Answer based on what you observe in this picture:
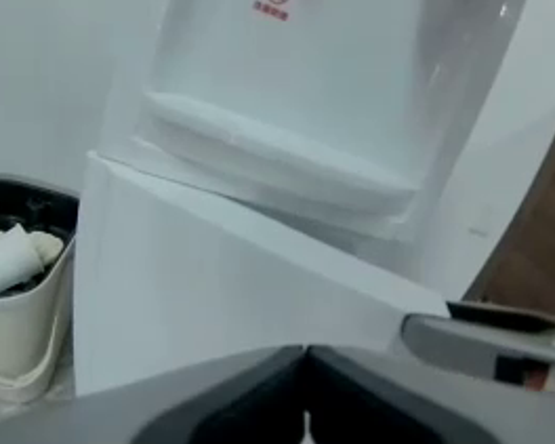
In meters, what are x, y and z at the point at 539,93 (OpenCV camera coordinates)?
(0.563, -0.266, 0.524)

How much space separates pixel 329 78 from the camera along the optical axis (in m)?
0.233

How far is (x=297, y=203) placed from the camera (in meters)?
0.244

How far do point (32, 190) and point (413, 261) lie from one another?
733 mm

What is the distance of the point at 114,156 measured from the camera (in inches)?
8.50

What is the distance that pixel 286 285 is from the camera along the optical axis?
206 millimetres

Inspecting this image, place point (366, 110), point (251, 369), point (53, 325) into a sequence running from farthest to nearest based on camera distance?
1. point (53, 325)
2. point (366, 110)
3. point (251, 369)

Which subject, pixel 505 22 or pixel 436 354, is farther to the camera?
pixel 505 22

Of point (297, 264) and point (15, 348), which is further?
point (15, 348)

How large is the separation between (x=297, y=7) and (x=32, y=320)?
38.8 cm

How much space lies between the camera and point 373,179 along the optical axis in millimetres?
241

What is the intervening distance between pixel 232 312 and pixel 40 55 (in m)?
0.449

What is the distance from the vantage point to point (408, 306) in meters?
0.197

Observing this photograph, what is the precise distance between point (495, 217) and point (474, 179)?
0.148m

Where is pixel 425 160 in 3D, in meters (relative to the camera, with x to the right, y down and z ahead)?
(0.131, -0.053, 0.260)

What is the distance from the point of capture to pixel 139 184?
8.50 inches

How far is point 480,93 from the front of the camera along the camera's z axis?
229 millimetres

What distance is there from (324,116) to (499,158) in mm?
554

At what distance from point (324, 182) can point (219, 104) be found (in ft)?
0.329

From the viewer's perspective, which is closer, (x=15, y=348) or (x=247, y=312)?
(x=247, y=312)

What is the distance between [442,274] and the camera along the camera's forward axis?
0.718 m

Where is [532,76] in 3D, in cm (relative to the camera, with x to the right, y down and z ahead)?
(53.1, -29.2, 50.3)

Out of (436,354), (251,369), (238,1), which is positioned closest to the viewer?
(251,369)
